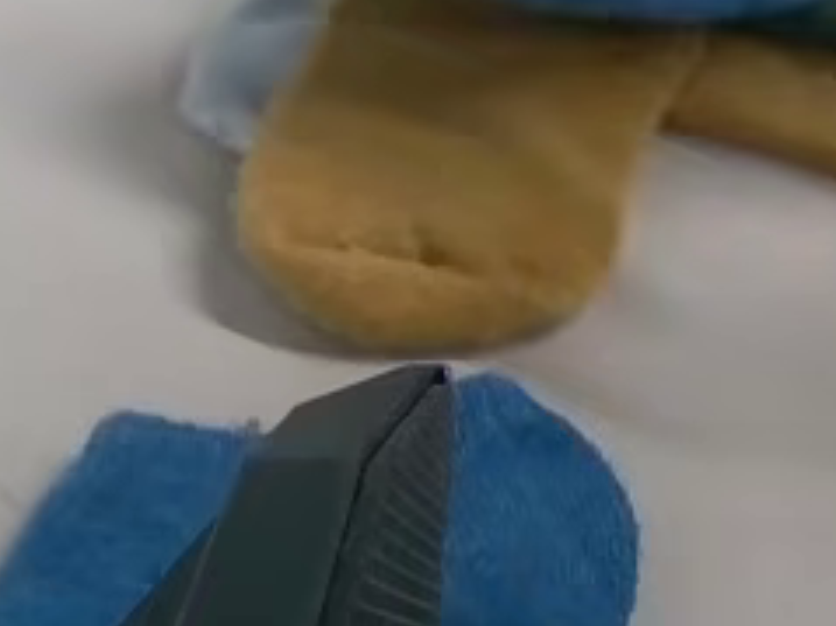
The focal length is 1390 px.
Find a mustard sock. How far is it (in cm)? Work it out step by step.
Position in the image: (442, 173)
Edge pixels: (285, 90), (621, 229)
Span in pixels = √((621 - 285)² + (229 - 90)²) = 364 px
True span ≈ 7.1 cm
Distance = focal length · true span / span in pixels = 1390 · 7.1 / 364 = 27.1 cm
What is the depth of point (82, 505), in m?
0.203
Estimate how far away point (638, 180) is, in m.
0.296
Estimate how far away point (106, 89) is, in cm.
28.9
